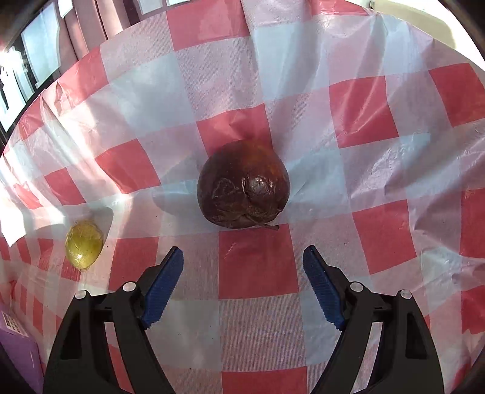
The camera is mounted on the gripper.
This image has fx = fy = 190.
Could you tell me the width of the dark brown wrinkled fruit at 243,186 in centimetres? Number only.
6.0
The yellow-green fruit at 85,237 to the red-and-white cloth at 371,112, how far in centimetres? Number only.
29.4
